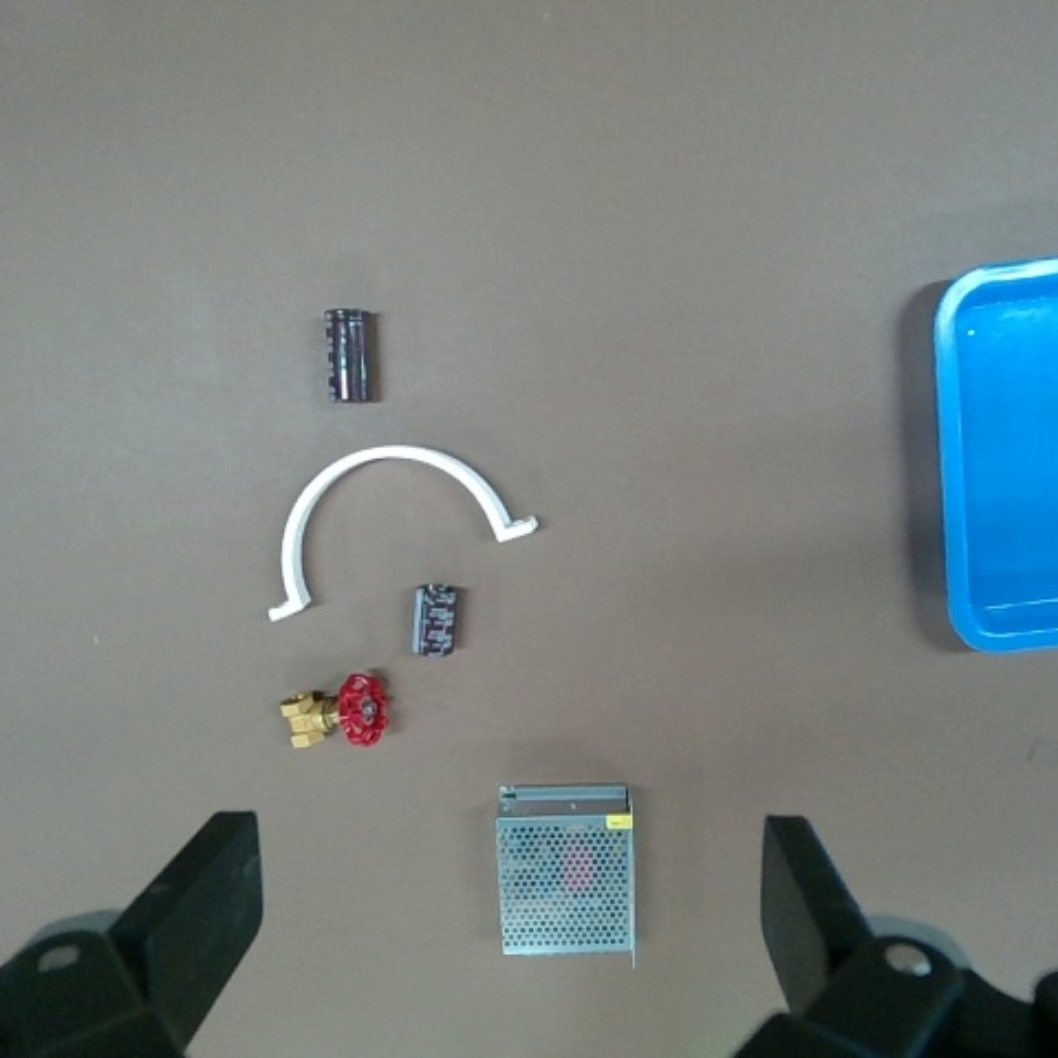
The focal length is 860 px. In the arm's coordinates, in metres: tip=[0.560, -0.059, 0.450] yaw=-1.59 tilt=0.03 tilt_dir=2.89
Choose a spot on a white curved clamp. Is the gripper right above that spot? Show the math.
White curved clamp: pixel (505, 530)
Where the gripper would land: (555, 548)
Offset right in the picture ≈ -0.034 m
Offset up in the picture ≈ 0.016 m
Picture right, in the arm's axes = (cos(yaw), sin(yaw)) = (cos(-1.59), sin(-1.59)) = (-0.019, -1.000)
Picture up, in the arm's axes = (-sin(yaw), cos(yaw)) = (1.000, -0.019)
Move = offset right × picture right + offset up × picture up = -0.034 × (-0.019, -1.000) + 0.016 × (1.000, -0.019) = (0.017, 0.034) m
Goal = tip + move = (0.560, -0.059) + (0.017, 0.034) = (0.577, -0.025) m
Length of the move = √(0.017² + 0.034²) = 0.038 m
Lined up (within 0.02 m)? 0.038 ≥ 0.02, so no
